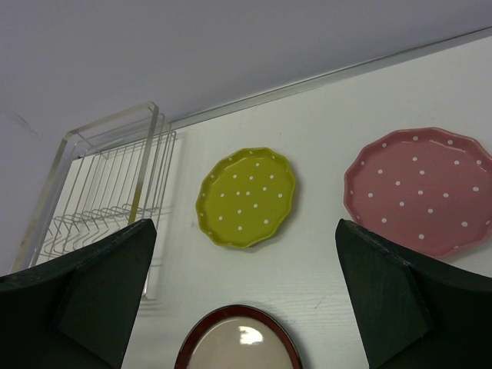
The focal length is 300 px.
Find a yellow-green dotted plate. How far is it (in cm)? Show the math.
Position in the image: (247, 192)
Edges: (214, 242), (276, 153)
Span in the image = √((276 - 214)² + (242 - 153)²) = 108 px
Actual span ≈ 19.2 cm
Depth = focal length · actual span / span in the image = 300 · 19.2 / 108 = 53.3 cm
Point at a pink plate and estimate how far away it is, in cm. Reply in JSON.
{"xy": [419, 184], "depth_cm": 42.2}
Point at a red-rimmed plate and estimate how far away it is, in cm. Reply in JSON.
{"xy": [238, 337], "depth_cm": 44.7}
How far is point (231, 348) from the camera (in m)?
0.445
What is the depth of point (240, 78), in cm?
63.3
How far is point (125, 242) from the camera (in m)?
0.115
